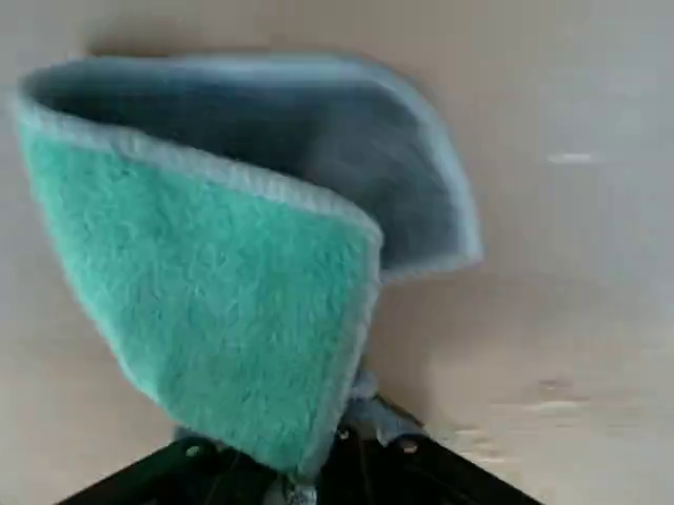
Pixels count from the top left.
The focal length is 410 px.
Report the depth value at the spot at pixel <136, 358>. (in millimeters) 102 mm
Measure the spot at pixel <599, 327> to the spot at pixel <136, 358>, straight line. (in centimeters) 14.7 cm
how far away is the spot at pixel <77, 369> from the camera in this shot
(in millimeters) 178 mm
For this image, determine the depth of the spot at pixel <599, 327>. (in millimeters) 141 mm
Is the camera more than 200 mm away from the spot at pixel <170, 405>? No
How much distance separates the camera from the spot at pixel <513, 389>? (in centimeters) 16.8 cm
